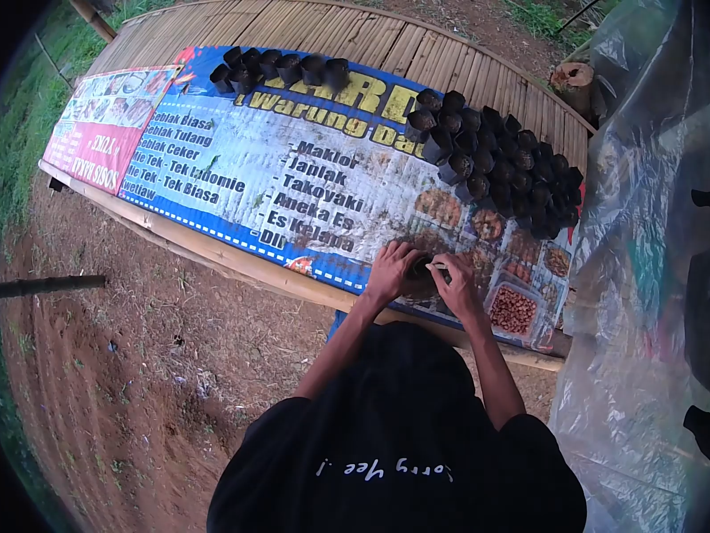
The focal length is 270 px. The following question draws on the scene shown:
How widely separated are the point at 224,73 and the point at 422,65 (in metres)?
0.54

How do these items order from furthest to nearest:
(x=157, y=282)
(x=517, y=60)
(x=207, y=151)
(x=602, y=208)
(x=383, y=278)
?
1. (x=517, y=60)
2. (x=157, y=282)
3. (x=602, y=208)
4. (x=207, y=151)
5. (x=383, y=278)

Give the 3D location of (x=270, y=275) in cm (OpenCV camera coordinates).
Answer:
(-19.4, 2.1, 60.4)

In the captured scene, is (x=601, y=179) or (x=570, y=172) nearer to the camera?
(x=570, y=172)

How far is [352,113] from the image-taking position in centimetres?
59.6

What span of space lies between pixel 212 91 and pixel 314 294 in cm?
65.3

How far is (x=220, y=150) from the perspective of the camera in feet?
1.93

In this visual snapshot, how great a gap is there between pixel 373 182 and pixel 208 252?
0.43 meters

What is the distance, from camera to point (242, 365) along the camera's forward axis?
1.39 m

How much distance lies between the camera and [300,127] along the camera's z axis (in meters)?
0.59

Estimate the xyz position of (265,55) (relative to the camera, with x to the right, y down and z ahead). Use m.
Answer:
(-0.247, -0.539, 0.519)

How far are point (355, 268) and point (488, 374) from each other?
351 millimetres

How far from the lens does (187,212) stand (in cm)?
58.5

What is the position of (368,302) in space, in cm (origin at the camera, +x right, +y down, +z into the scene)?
(2.4, 6.9, 51.3)

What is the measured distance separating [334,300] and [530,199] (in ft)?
1.71

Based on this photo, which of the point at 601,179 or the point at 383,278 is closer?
the point at 383,278

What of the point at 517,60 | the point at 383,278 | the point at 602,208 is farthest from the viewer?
the point at 517,60

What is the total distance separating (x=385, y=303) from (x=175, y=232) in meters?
0.55

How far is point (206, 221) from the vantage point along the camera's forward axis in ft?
1.93

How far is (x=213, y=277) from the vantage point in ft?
4.53

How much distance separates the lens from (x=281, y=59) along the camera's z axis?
531 millimetres

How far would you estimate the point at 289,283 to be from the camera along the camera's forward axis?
1.952 ft
